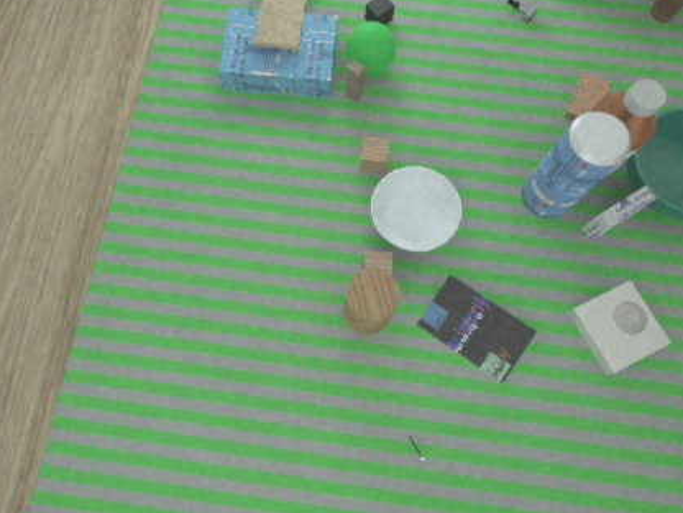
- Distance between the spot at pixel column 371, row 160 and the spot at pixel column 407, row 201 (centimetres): 6.0 cm
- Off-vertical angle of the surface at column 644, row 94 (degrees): 89 degrees
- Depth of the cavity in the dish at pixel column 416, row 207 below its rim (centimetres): 2.4 cm
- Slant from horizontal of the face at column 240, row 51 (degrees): 0 degrees
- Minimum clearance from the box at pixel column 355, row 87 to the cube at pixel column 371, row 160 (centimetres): 5.7 cm
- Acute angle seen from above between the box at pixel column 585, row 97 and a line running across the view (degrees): 65 degrees
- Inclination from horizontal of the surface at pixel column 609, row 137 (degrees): 0 degrees
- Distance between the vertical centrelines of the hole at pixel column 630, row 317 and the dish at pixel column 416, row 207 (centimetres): 23.8 cm
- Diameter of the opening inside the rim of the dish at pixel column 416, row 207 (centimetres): 9.1 cm
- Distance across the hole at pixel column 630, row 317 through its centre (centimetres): 3.4 cm
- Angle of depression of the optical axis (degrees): 73 degrees
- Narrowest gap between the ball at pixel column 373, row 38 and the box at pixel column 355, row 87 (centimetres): 1.1 cm
